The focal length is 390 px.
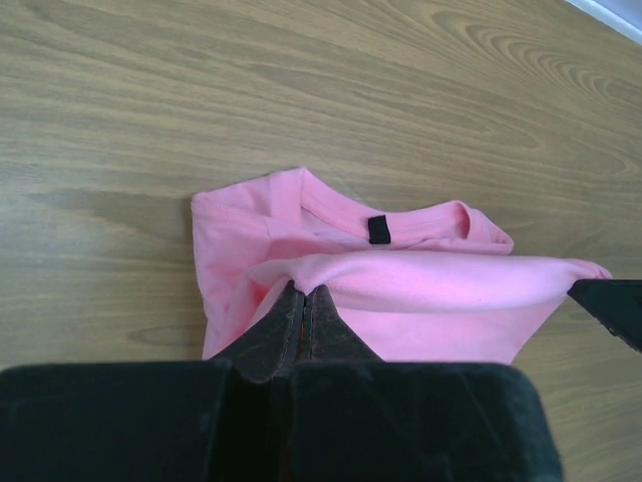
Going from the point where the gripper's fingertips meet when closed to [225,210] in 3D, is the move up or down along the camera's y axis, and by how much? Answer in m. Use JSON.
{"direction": "up", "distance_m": 0.037}

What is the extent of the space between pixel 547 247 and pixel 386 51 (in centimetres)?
24.3

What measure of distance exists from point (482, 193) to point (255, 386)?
330 millimetres

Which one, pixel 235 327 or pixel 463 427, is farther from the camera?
pixel 235 327

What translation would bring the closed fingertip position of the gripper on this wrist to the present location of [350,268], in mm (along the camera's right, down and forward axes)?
(16, -8, 4)

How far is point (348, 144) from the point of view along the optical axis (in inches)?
10.80

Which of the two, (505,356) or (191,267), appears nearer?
(191,267)

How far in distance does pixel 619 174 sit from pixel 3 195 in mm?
542

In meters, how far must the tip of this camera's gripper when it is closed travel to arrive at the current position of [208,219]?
0.101

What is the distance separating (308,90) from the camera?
0.258 metres

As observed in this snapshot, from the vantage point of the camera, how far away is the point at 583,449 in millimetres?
429

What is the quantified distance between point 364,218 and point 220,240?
0.104m

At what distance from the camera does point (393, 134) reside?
0.290m

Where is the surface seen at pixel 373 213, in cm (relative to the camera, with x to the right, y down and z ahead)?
(3.6, -2.4, 28.2)

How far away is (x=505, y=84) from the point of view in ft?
1.113

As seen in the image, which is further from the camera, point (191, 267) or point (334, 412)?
point (191, 267)

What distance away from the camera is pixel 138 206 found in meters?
0.218

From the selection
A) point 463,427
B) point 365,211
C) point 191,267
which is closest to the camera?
point 463,427

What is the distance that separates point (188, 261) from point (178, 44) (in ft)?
0.407

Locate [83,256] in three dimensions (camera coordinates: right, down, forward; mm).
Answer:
(-128, 5, 207)

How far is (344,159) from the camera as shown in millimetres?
273

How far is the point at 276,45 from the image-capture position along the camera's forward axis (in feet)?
0.810

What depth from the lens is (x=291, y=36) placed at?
251 millimetres

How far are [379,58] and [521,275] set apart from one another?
0.583 ft

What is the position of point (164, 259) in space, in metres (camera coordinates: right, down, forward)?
(-0.092, 0.007, 0.225)

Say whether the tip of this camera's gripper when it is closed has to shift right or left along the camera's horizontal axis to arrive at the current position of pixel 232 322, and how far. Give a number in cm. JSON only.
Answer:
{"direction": "left", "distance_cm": 4.4}

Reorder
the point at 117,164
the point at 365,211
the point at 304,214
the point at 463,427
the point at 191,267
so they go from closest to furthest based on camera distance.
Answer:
the point at 463,427 < the point at 117,164 < the point at 191,267 < the point at 304,214 < the point at 365,211
